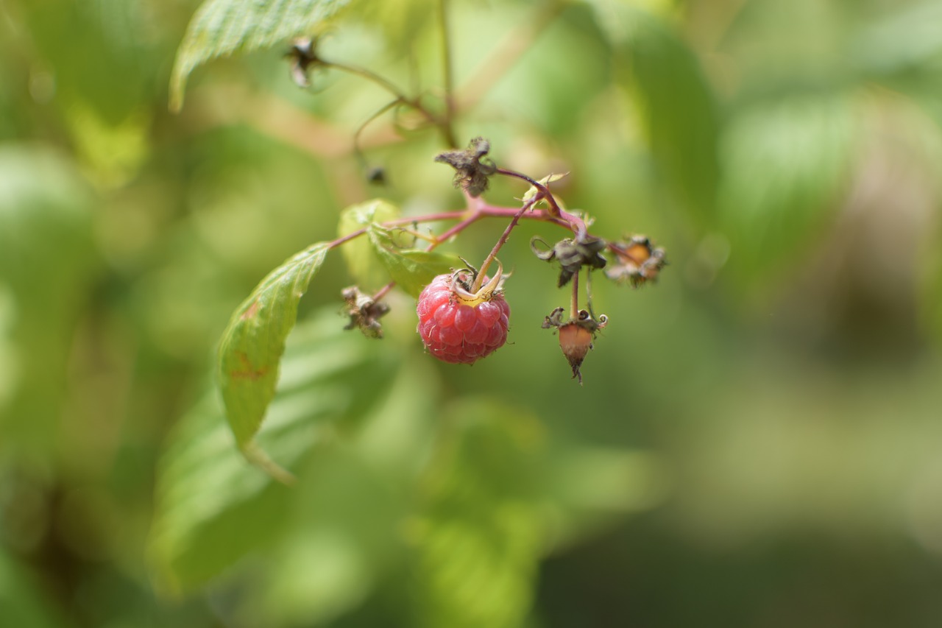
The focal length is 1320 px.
I'm curious how wide the raspberry is. [inches]
Answer:
0.6 in
Quick question, how long is the hairy stem seen at (498, 246) in inches?
Answer:
0.6 in
Any idea how far the hairy stem seen at (498, 246) is from the dried brown bud seen at (572, 255) in inches?
Answer:
0.4 in
Could you estimate how far the dried brown bud seen at (572, 255) is from the camera in inches?
Answer:
7.8 in
